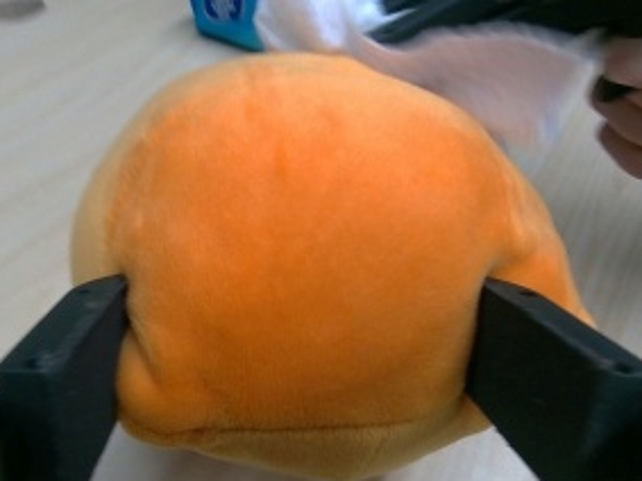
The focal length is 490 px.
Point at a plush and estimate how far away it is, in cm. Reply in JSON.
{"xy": [307, 262], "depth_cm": 8.2}
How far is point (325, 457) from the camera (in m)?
0.106
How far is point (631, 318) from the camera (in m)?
0.208
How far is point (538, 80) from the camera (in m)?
0.124
